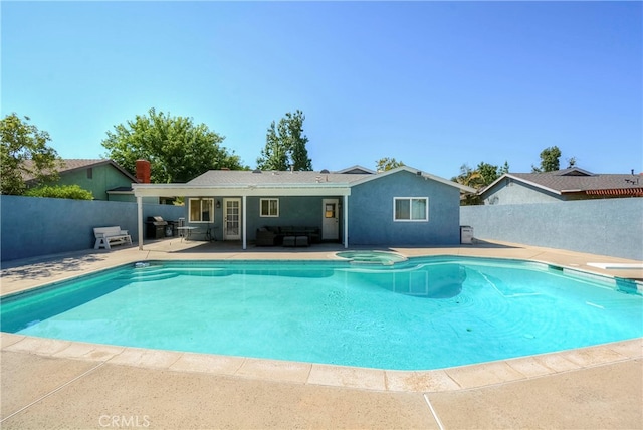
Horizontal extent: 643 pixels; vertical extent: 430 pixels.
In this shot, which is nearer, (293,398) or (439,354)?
(293,398)

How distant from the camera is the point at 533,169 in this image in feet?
151

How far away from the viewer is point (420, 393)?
275cm

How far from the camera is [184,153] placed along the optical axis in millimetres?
29547

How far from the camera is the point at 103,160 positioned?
21.2 meters

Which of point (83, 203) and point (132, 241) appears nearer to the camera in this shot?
point (83, 203)

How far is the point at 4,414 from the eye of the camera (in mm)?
2459

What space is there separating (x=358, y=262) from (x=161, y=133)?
27699 mm

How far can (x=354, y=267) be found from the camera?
10.2m

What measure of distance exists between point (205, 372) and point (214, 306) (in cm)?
385

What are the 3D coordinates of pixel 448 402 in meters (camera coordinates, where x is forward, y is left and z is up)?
(2.60, -1.12, -1.65)

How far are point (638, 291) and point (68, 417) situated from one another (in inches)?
435

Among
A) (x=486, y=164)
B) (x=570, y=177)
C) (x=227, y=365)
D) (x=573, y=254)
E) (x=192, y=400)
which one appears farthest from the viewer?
(x=486, y=164)

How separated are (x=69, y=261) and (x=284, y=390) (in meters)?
10.9

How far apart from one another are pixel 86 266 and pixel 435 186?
14.4 metres

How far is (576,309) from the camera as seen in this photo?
21.9 ft

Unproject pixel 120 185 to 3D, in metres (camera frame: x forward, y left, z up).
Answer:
(23.31, 15.90, 2.34)

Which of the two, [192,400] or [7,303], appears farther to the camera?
[7,303]

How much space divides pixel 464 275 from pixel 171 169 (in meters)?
28.8

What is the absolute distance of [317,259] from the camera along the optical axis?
10422 millimetres

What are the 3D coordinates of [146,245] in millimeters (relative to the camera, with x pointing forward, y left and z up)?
(14547, 8636, -1509)

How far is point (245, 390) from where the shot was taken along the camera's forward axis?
2785mm

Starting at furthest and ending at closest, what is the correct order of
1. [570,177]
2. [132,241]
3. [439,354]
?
1. [570,177]
2. [132,241]
3. [439,354]
